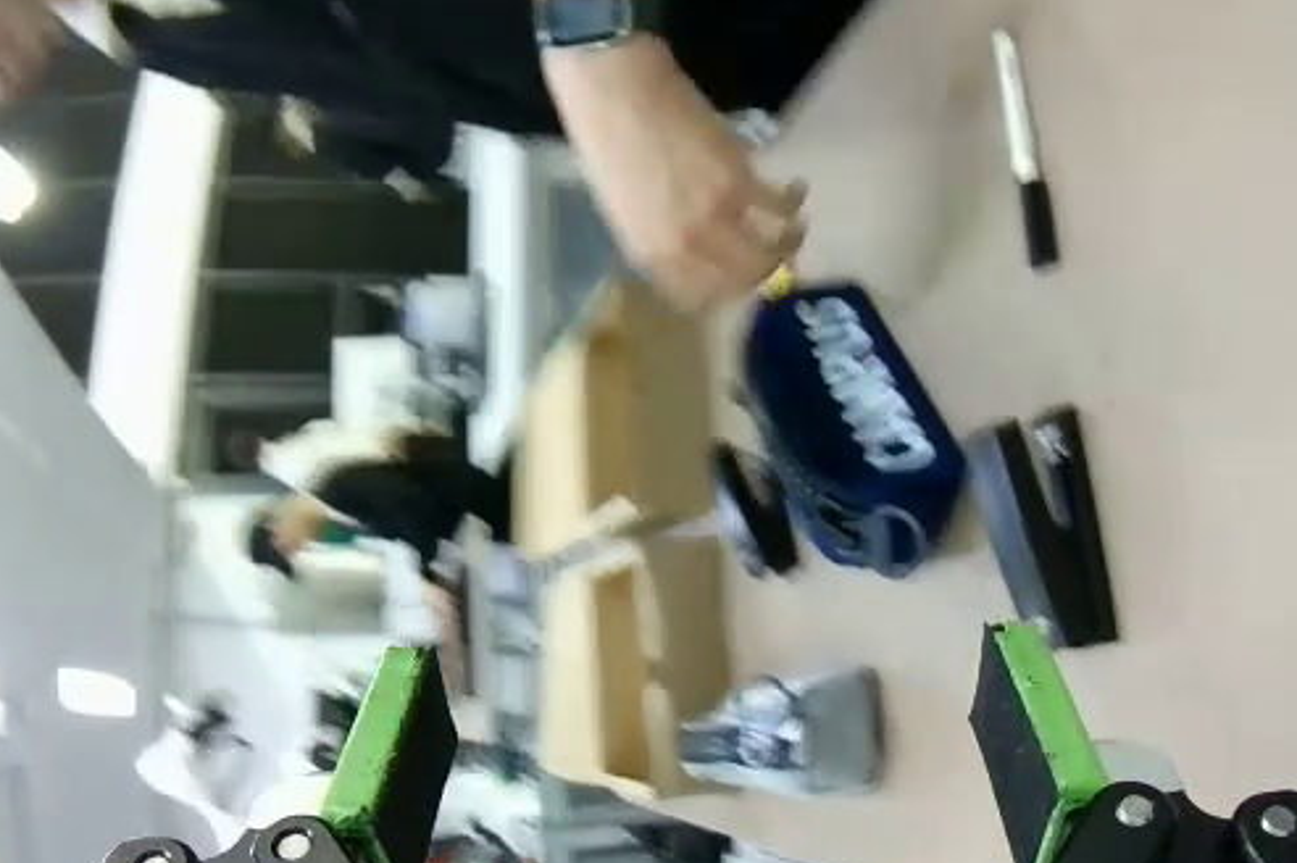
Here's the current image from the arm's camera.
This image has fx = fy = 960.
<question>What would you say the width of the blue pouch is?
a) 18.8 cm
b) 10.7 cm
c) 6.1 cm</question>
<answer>b)</answer>
